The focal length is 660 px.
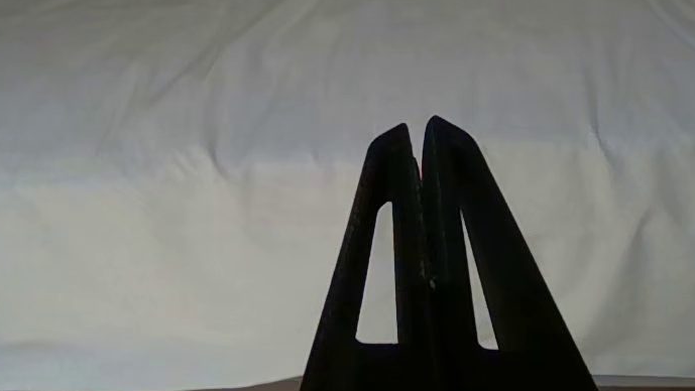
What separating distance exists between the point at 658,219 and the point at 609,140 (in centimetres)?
5.7

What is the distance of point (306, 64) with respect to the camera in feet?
1.392

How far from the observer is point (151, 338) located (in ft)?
1.736

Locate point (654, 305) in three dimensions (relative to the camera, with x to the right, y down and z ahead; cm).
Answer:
(20.0, 7.2, 42.6)

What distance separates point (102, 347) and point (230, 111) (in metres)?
0.256

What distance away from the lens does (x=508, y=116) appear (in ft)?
1.260

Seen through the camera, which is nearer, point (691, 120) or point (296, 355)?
point (691, 120)

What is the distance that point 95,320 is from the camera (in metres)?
0.532

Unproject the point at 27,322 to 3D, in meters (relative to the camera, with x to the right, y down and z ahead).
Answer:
(-0.265, 0.106, 0.554)

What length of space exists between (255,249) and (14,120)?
0.625ft

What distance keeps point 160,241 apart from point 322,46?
17.2 cm

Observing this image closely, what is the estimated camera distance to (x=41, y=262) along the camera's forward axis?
0.493 metres

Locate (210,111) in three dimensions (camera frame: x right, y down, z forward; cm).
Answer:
(-8.8, -5.4, 42.5)

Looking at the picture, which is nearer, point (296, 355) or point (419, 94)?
point (419, 94)

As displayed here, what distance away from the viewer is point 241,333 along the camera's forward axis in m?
0.502

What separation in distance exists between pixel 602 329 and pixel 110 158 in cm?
34.8

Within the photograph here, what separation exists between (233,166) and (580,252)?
222mm

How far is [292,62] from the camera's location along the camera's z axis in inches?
16.84

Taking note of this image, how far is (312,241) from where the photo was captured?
0.427 meters

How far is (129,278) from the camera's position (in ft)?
1.596
